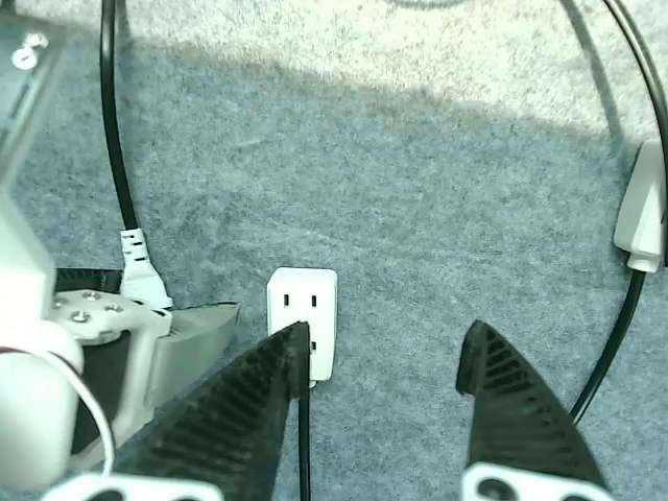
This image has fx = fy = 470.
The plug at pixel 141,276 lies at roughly 22.0 centimetres from the camera.
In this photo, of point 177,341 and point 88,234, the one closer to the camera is point 177,341.
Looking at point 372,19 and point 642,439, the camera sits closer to point 372,19.
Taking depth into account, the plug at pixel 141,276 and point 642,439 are 25.8 centimetres apart.
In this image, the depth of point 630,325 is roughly 22.5 centimetres.
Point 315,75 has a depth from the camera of 20.8 centimetres.
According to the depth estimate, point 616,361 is 22.8 centimetres from the camera.
